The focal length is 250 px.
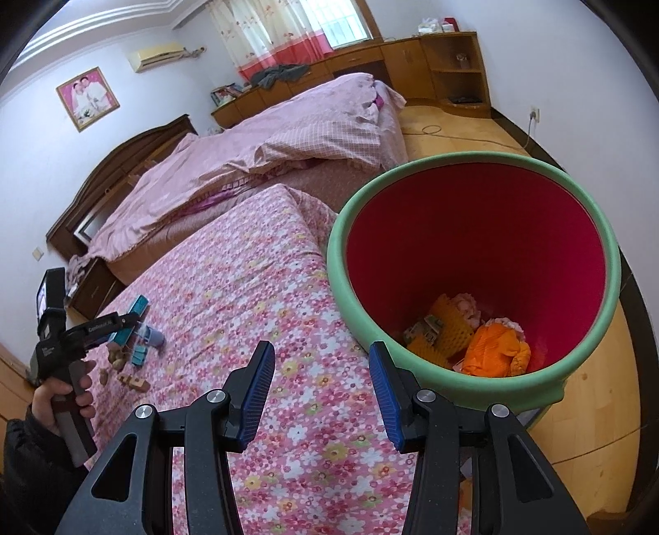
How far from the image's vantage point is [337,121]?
0.582 m

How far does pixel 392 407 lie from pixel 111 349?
38.9 cm

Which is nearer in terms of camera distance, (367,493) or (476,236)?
(367,493)

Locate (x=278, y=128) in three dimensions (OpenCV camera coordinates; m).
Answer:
(-0.199, -0.680, 0.967)

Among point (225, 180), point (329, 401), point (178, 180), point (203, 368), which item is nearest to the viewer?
point (329, 401)

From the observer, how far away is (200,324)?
0.779 ft

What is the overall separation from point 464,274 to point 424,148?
1498mm

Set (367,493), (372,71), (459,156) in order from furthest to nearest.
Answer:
(372,71) → (459,156) → (367,493)

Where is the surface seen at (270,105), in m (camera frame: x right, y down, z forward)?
(-0.636, -2.131, 2.485)

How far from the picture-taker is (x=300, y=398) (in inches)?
6.02

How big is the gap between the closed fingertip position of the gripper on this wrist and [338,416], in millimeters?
44

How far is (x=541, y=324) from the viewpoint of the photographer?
0.231m

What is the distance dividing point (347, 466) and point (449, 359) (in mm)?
257

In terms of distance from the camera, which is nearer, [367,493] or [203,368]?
[367,493]

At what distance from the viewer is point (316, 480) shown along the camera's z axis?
11.2cm

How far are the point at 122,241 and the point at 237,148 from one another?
0.890 metres

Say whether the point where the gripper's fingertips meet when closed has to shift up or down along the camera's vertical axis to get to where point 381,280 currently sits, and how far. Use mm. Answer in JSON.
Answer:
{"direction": "up", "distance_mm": 38}

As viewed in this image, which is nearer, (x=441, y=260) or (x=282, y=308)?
(x=282, y=308)

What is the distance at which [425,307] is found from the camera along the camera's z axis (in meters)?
0.353

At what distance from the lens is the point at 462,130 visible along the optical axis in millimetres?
1461

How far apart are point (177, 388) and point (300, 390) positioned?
0.132m

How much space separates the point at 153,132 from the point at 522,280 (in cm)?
300.4

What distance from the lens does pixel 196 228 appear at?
0.863 metres

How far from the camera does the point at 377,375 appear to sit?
0.100 metres

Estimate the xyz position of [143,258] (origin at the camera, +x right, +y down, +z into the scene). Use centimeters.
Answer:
(-95.0, -12.6, 110.2)

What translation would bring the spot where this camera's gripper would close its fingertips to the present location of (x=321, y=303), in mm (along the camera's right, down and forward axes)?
(-3, -20, 68)

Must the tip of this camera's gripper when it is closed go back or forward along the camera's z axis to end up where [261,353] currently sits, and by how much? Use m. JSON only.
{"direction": "back", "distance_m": 0.026}
